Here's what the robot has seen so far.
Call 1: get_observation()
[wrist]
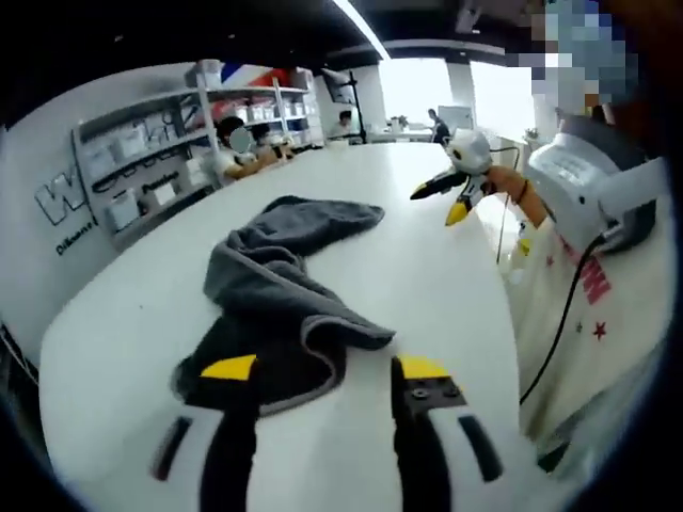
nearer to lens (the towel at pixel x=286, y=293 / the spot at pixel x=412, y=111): towel at pixel x=286, y=293
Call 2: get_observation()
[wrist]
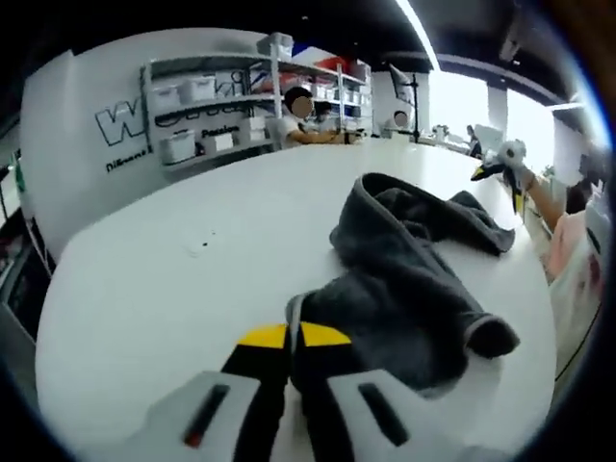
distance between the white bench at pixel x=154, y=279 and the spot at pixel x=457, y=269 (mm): 467
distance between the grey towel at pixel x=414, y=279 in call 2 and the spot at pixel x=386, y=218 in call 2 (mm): 74
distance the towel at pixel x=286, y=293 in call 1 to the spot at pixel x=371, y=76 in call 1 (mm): 6069
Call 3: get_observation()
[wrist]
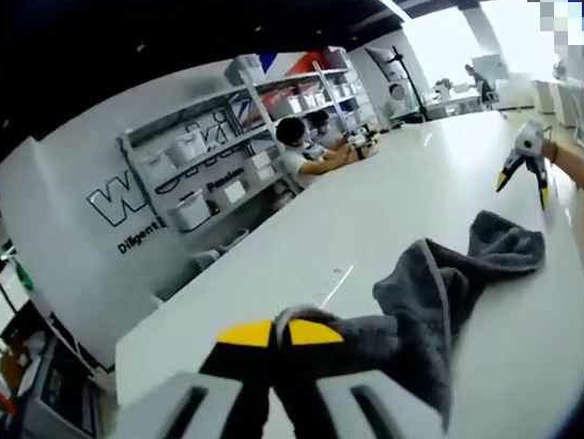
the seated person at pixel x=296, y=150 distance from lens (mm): 1761
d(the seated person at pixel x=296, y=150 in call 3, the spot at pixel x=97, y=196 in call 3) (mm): 2015
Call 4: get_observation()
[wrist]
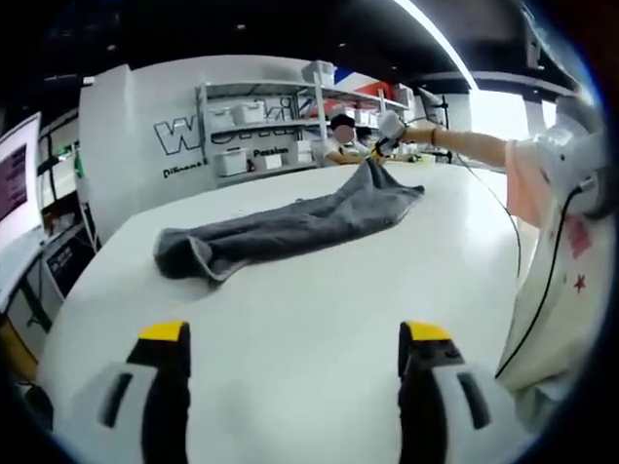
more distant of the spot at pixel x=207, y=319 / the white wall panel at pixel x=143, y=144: white wall panel at pixel x=143, y=144
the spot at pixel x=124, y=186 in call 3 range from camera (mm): 1817
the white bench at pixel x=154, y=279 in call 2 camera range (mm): 253
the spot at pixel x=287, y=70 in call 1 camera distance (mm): 3606
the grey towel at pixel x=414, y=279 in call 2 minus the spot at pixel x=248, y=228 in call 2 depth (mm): -199
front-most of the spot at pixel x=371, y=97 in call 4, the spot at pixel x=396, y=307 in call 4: spot at pixel x=396, y=307 in call 4
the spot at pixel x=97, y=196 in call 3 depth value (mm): 1621
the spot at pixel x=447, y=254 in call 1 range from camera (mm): 343
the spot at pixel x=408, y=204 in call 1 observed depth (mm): 542
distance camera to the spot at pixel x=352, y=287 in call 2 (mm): 195
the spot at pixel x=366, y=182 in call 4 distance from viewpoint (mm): 526
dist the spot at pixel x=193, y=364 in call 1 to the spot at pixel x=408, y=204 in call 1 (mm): 552
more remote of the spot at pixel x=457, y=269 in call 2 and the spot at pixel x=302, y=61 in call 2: spot at pixel x=302, y=61 in call 2
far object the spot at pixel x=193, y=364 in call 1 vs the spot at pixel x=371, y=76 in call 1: spot at pixel x=371, y=76 in call 1
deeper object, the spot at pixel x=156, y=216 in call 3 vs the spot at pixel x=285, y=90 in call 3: spot at pixel x=285, y=90 in call 3
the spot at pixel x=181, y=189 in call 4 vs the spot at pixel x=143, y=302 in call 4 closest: spot at pixel x=143, y=302 in call 4
